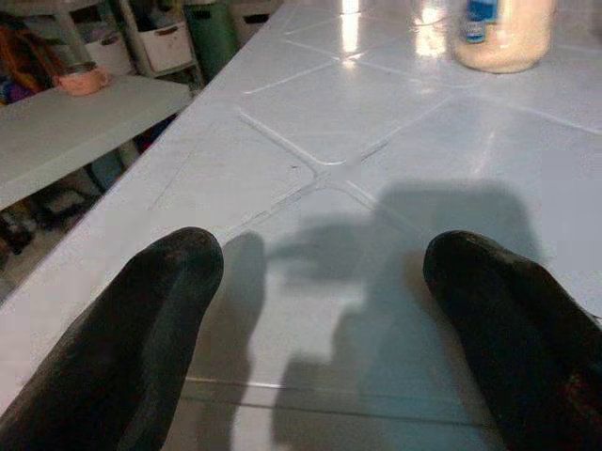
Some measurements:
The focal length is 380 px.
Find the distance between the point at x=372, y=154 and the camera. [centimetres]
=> 17.3 centimetres
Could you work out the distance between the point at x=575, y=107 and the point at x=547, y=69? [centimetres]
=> 5.1 centimetres
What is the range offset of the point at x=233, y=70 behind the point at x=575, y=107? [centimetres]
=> 10.3 centimetres
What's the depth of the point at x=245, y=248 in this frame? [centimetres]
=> 13.4 centimetres
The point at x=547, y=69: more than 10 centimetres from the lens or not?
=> yes
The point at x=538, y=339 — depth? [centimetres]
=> 6.5 centimetres
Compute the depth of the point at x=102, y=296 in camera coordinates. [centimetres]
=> 7.0 centimetres
